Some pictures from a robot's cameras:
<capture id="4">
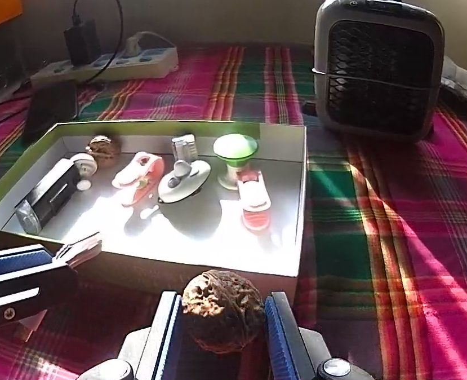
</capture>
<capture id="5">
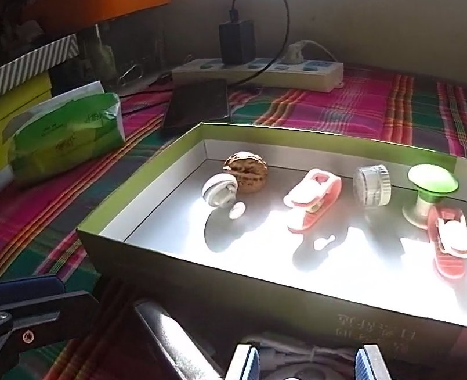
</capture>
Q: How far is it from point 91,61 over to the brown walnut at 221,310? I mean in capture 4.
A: approx. 20.7 inches
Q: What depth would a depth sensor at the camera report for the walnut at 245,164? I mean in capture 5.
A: approx. 9.8 inches
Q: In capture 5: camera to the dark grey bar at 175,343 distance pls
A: approx. 5.4 inches
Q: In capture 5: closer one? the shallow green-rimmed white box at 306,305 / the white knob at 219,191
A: the shallow green-rimmed white box
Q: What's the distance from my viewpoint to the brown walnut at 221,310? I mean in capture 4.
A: approx. 4.2 inches
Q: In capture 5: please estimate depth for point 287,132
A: approx. 10.5 inches
